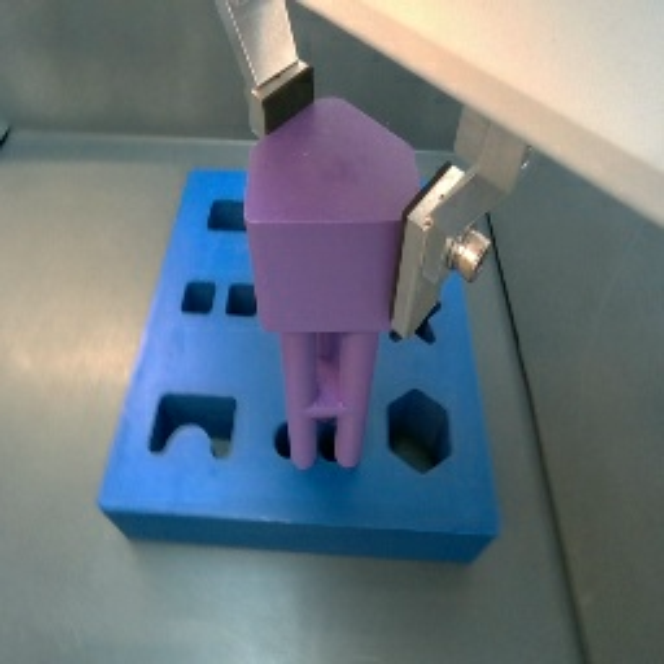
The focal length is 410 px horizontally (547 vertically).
Compute the depth of the spot at pixel column 50, row 468 in camera coordinates. Use a full sentence.
The spot at pixel column 50, row 468 has a depth from the camera of 28.6 centimetres.
Please compute the straight-line distance between the spot at pixel column 188, row 444 and the spot at pixel column 50, row 468. Use a full sentence.
The vector from the spot at pixel column 188, row 444 to the spot at pixel column 50, row 468 has a length of 12.3 centimetres.
Can you tell me which is farther away, the spot at pixel column 188, row 444 or the spot at pixel column 566, row 224? Use a full sentence.
Of the spot at pixel column 188, row 444 and the spot at pixel column 566, row 224, the camera is farther from the spot at pixel column 566, row 224.
